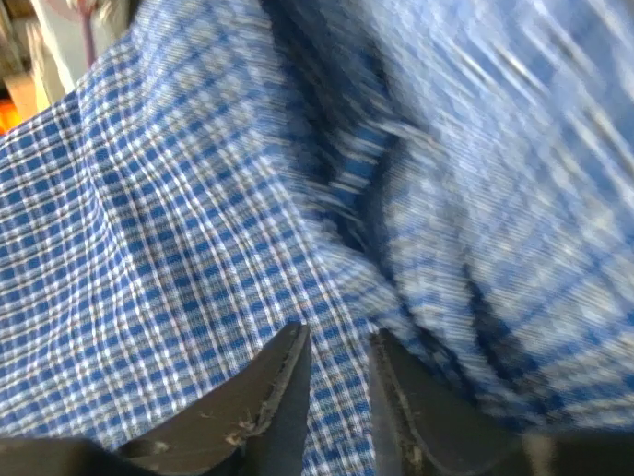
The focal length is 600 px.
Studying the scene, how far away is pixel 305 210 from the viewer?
176mm

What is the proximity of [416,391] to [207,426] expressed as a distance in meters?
0.03

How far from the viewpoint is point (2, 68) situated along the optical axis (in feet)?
14.29

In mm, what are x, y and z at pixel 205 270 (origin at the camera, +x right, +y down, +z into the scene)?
(-36, 11, 195)

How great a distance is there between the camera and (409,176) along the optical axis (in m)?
0.16

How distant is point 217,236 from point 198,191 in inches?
0.63

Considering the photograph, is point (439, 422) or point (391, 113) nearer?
point (439, 422)

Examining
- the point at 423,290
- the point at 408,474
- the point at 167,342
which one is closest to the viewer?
the point at 408,474

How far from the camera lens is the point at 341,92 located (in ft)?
0.58

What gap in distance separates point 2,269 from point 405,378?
0.556 ft

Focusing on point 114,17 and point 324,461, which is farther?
point 114,17

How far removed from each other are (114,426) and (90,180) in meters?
0.08

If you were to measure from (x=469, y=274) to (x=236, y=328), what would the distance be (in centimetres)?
7.8

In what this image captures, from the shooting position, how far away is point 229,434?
0.260 feet

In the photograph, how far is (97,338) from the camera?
203 millimetres

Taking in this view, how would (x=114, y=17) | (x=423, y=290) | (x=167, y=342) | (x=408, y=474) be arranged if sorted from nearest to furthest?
(x=408, y=474) < (x=423, y=290) < (x=167, y=342) < (x=114, y=17)

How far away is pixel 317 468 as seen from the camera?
6.34 inches

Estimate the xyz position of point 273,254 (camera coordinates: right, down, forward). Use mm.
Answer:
(-13, 5, 184)

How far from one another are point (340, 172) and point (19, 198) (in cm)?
12.1

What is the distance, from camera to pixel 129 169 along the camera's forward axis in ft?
0.67

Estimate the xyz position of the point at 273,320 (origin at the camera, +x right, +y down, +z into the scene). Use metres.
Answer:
(-0.013, 0.026, 0.183)

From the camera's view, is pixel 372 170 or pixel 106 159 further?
pixel 106 159

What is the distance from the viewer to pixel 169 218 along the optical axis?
200 mm
